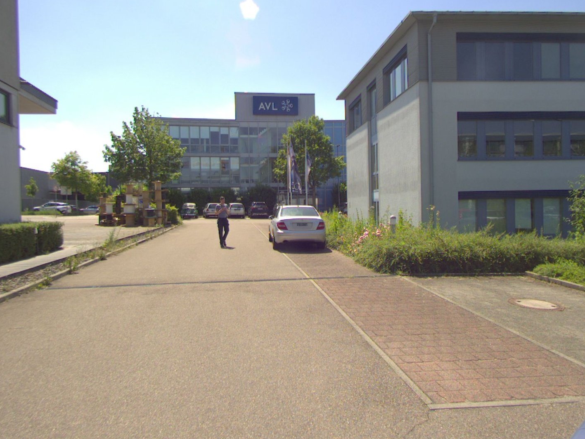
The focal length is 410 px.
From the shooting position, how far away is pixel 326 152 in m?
42.4

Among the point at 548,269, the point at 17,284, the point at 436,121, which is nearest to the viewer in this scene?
the point at 17,284

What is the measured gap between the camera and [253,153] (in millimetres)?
50466

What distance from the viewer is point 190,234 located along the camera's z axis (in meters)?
20.7

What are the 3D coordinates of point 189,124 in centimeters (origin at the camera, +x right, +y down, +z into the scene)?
(-1232, -1101, 4834)

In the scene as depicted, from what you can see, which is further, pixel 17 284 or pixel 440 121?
pixel 440 121

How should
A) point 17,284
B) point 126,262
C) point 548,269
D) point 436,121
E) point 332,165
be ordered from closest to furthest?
1. point 17,284
2. point 548,269
3. point 126,262
4. point 436,121
5. point 332,165

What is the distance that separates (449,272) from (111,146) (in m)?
35.5

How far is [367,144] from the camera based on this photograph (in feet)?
81.6

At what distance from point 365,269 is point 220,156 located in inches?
1670

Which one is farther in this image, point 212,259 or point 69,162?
point 69,162

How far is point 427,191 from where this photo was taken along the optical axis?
17108 mm

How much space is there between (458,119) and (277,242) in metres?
9.42

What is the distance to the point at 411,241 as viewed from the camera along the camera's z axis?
9.19 meters

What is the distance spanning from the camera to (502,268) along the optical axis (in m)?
9.10

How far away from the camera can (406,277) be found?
8.30 metres

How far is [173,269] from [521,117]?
15745mm

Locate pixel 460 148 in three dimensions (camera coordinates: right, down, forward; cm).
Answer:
(706, -287, 1745)

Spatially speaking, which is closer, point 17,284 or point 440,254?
point 17,284

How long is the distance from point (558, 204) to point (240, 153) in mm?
37549

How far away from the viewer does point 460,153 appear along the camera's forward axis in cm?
1743

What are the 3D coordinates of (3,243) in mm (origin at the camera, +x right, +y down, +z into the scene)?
(-6672, 525, 9202)

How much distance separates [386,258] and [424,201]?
8835 millimetres
